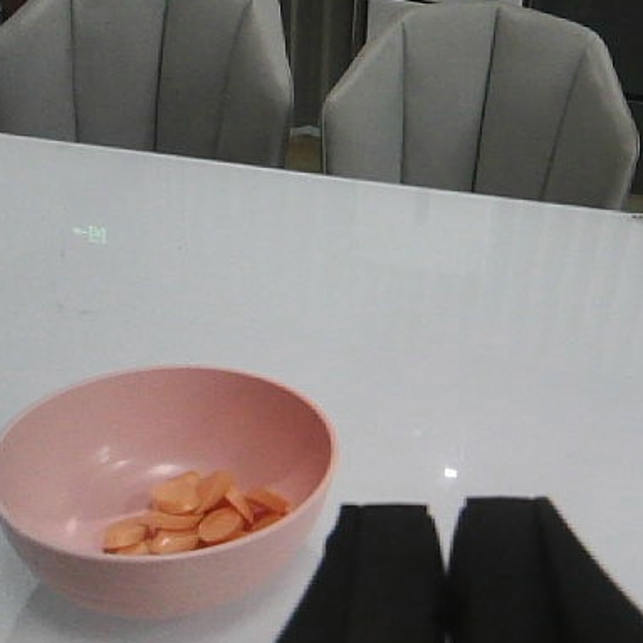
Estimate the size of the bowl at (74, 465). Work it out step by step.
Real span ~ 13.0 cm
Opposite edges: (4, 530), (335, 447)
Span in the image = sqrt((335 - 4)**2 + (530 - 447)**2) = 341 px
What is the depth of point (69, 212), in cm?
72.3
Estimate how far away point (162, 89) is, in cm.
136.3
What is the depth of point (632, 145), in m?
1.201
